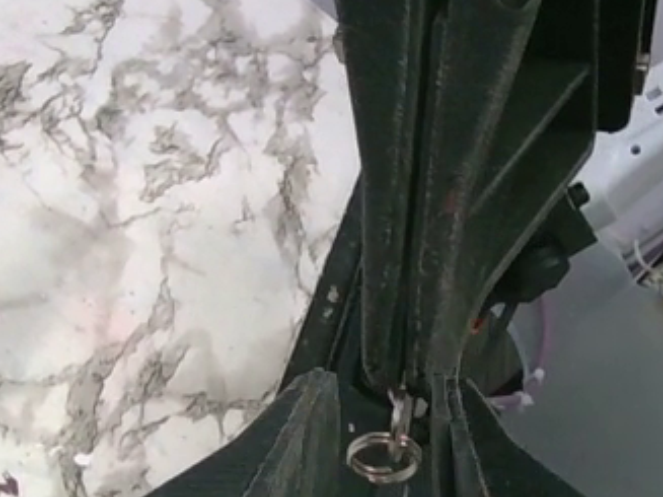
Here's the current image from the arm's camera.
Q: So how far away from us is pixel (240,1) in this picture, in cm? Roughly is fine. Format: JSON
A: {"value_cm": 65}
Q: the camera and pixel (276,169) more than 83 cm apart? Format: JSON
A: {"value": false}
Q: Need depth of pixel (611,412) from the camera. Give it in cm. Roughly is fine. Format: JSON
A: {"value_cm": 63}
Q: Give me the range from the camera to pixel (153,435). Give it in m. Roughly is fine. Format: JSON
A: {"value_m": 0.38}
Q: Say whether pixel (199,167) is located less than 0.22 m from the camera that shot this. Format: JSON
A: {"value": false}
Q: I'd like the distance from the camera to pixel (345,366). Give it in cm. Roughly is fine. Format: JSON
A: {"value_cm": 48}
